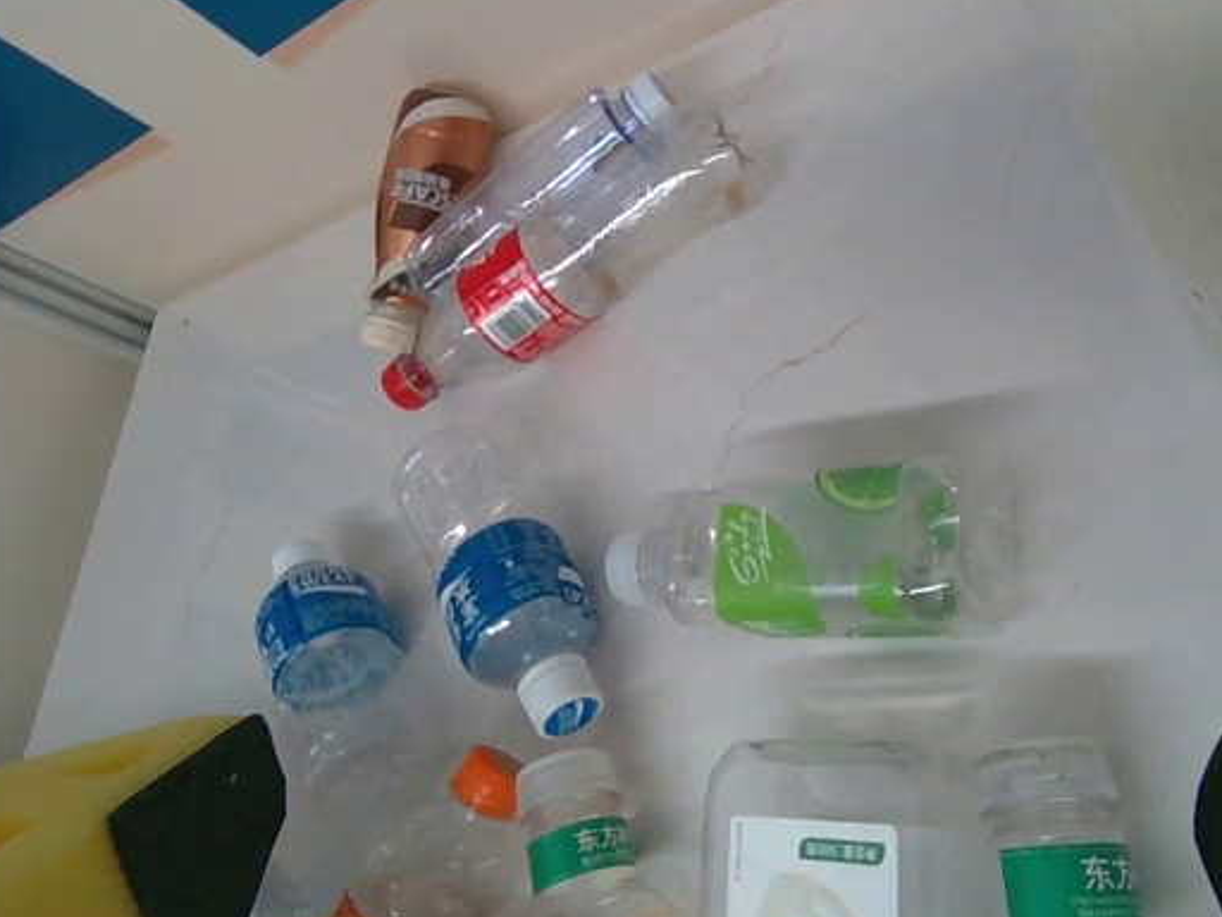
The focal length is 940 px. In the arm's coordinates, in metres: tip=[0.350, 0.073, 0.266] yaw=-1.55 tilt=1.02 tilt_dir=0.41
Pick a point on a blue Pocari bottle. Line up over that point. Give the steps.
Blue Pocari bottle: pixel (516, 598)
Where the gripper would land: (1164, 840)
Offset right in the picture ≈ -0.228 m
Offset up in the picture ≈ 0.094 m
Picture right, in the arm's axes = (cos(yaw), sin(yaw)) = (cos(-1.55), sin(-1.55)) = (0.021, -1.000)
Picture up, in the arm's axes = (-sin(yaw), cos(yaw)) = (1.000, 0.021)
Move = offset right × picture right + offset up × picture up = -0.228 × (0.021, -1.000) + 0.094 × (1.000, 0.021) = (0.089, 0.230) m
New position = tip + move = (0.350, 0.073) + (0.089, 0.230) = (0.439, 0.303) m
Distance to move = √(0.089² + 0.230²) = 0.247 m
Already lined up (within 0.02 m)? 0.247 ≥ 0.02, so no
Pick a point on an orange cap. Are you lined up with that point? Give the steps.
Orange cap: pixel (483, 786)
Where the gripper would land: (1164, 840)
Offset right in the picture ≈ -0.256 m
Offset up in the picture ≈ 0.021 m
Picture right, in the arm's axes = (cos(yaw), sin(yaw)) = (cos(-1.55), sin(-1.55)) = (0.021, -1.000)
Picture up, in the arm's axes = (-sin(yaw), cos(yaw)) = (1.000, 0.021)
Move = offset right × picture right + offset up × picture up = -0.256 × (0.021, -1.000) + 0.021 × (1.000, 0.021) = (0.016, 0.256) m
New position = tip + move = (0.350, 0.073) + (0.016, 0.256) = (0.366, 0.329) m
Distance to move = √(0.016² + 0.256²) = 0.256 m
Lined up (within 0.02 m)? 0.256 ≥ 0.02, so no
